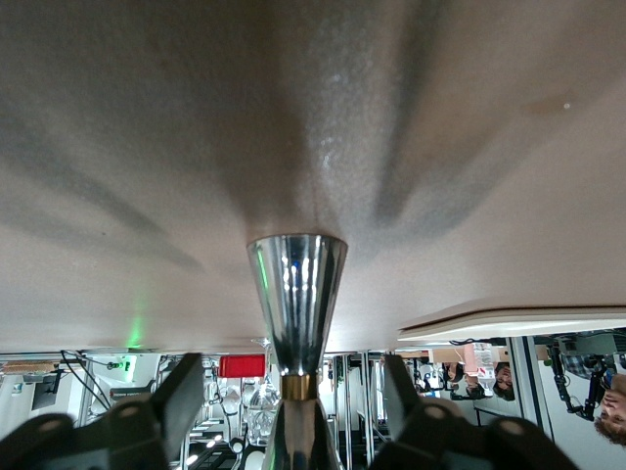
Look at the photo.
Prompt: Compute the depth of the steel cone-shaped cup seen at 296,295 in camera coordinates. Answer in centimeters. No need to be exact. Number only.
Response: 13

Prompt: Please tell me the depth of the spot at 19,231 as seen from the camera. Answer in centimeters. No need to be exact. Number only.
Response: 12

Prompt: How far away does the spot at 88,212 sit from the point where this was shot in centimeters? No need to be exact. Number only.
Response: 11

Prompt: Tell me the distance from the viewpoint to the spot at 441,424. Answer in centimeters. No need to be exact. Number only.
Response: 11

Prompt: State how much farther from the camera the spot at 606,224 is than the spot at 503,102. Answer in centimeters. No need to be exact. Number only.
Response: 7

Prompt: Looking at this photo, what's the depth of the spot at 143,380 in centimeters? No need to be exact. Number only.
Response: 118

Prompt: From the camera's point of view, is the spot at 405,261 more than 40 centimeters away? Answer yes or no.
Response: no

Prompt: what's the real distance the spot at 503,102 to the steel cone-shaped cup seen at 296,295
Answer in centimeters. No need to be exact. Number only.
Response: 9

